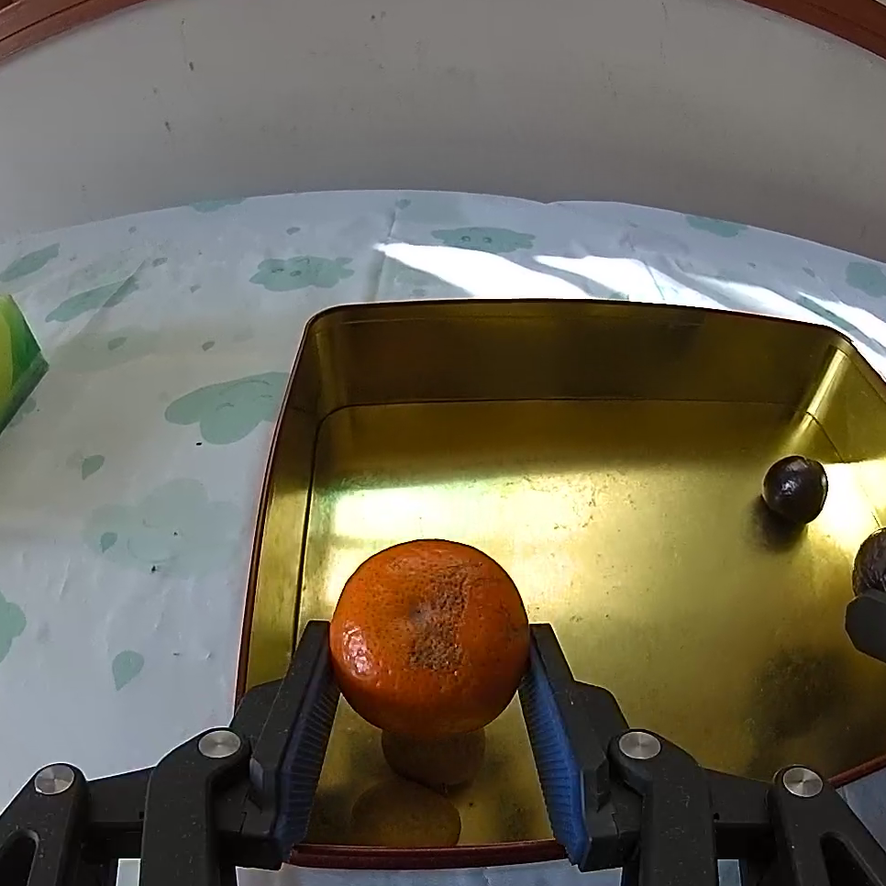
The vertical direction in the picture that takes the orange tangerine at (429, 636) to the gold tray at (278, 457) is up.
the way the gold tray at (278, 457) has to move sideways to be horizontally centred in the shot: right.
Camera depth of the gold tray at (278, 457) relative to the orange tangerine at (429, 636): farther.
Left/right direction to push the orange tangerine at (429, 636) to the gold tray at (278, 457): left.
